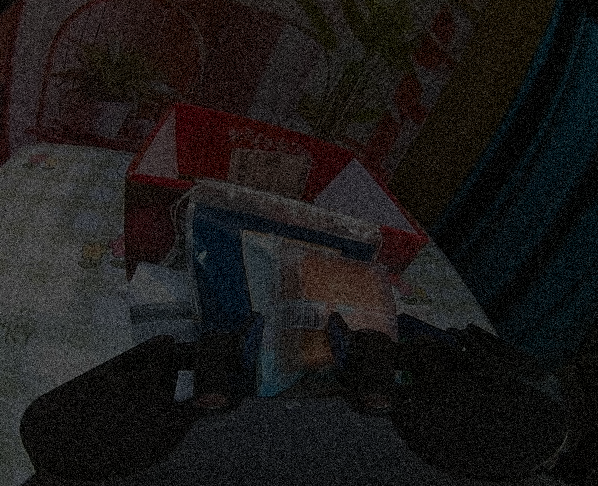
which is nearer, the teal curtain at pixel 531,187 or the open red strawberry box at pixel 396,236 the open red strawberry box
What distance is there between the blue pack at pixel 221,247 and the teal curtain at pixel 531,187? 668 mm
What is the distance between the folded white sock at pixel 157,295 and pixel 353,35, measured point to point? 561 mm
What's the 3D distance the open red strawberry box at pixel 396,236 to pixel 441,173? 571 mm
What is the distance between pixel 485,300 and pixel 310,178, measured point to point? 486 mm
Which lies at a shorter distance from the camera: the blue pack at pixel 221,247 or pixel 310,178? the blue pack at pixel 221,247
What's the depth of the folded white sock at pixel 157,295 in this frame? 168 mm
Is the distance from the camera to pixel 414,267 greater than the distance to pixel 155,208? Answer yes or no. yes
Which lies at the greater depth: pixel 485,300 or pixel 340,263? pixel 485,300
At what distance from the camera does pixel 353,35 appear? 422 mm
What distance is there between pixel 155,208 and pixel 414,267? 441 mm
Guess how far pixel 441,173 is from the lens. 694 mm
